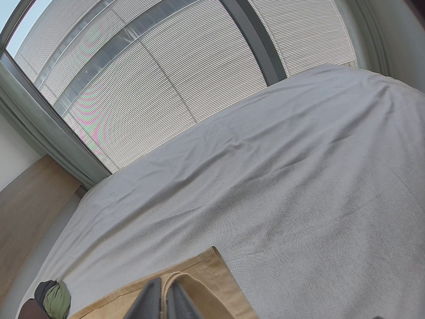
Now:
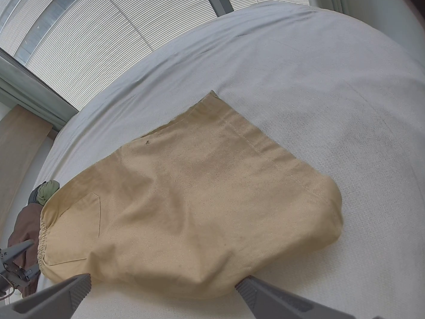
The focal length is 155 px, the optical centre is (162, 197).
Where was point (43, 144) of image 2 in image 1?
[68, 204]
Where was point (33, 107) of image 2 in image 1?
[63, 161]
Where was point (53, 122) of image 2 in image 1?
[82, 181]
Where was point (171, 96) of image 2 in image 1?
[255, 281]
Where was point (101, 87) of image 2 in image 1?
[136, 153]
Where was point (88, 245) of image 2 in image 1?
out of view
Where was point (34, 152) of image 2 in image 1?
[56, 212]
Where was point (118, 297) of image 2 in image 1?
out of view
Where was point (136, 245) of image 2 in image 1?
out of view
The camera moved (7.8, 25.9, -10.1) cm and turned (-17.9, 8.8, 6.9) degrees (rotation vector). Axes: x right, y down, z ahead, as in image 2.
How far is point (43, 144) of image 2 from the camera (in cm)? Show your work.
In image 1: (68, 204)
Lens distortion: too large to triangulate
Depth ≈ 107.4 cm
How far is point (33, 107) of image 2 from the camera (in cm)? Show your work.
In image 1: (63, 161)
Lens distortion: too large to triangulate
Depth ≈ 93.2 cm
